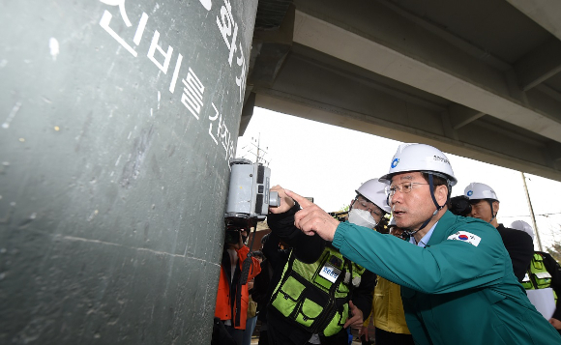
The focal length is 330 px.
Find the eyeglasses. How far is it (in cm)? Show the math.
Location: (401, 188)
Endpoints: (386, 191), (428, 184)
Span in pixels = √((428 - 386)² + (191 - 184)²) = 43 px
Actual span ≈ 16.4 cm
Distance = focal length × actual span / span in pixels = 330 × 16.4 / 43 = 125.9 cm
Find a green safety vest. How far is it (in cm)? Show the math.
Location: (317, 292)
Endpoints: (285, 317), (351, 262)
Span in pixels = √((351 - 285)² + (317 - 262)²) = 86 px
Actual span ≈ 42.2 cm
Distance = focal length × actual span / span in pixels = 330 × 42.2 / 86 = 161.9 cm
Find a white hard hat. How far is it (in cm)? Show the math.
Location: (420, 161)
Endpoints: (392, 160), (451, 166)
Span in pixels = √((451 - 392)² + (166 - 160)²) = 59 px
Actual span ≈ 23.9 cm
Distance = focal length × actual span / span in pixels = 330 × 23.9 / 59 = 133.7 cm
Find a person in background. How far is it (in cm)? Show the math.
Location: (321, 277)
Endpoints: (300, 343), (364, 183)
Span in pixels = √((364 - 300)² + (343 - 183)²) = 172 px
Actual span ≈ 85.4 cm
Distance = focal length × actual span / span in pixels = 330 × 85.4 / 172 = 163.8 cm
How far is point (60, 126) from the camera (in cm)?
45.3
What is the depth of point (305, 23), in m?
2.204
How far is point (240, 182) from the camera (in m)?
0.847
